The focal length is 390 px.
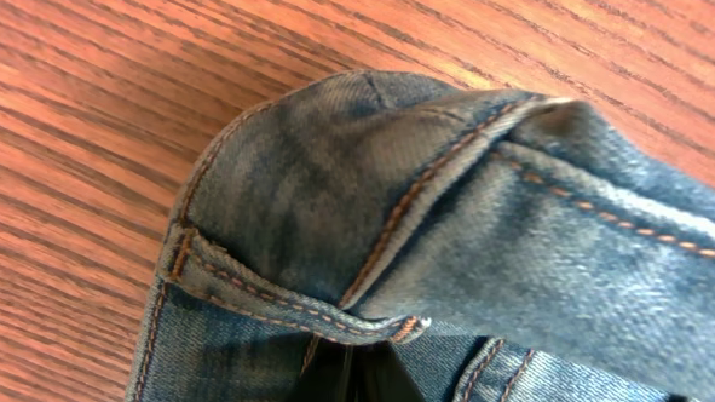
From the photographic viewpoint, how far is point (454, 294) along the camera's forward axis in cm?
9.8

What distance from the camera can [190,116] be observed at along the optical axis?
3.94 inches

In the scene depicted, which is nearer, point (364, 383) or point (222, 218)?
point (364, 383)

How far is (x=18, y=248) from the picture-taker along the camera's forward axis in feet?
0.325

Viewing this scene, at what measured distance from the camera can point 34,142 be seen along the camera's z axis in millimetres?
99

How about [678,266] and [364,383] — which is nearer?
[364,383]

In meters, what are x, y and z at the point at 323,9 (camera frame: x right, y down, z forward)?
(-0.009, -0.049, 0.101)

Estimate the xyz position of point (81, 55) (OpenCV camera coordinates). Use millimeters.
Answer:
(-70, -37, 98)

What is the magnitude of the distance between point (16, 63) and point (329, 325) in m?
0.101

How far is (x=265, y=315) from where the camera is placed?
96mm

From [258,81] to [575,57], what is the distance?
84 mm

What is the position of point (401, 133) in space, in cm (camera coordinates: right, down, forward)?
(1.1, -1.6, 9.6)

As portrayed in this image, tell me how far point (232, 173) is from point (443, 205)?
0.052 meters

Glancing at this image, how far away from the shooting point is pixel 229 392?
10.0 cm

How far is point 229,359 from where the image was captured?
3.88 inches

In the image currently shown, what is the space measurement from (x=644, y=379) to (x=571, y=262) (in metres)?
0.044

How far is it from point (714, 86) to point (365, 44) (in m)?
0.096

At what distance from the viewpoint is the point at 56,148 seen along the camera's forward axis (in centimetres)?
9.9

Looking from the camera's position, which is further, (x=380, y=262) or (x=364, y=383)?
(x=380, y=262)

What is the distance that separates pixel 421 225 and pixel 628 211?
0.187 ft

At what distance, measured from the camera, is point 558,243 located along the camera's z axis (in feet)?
0.326
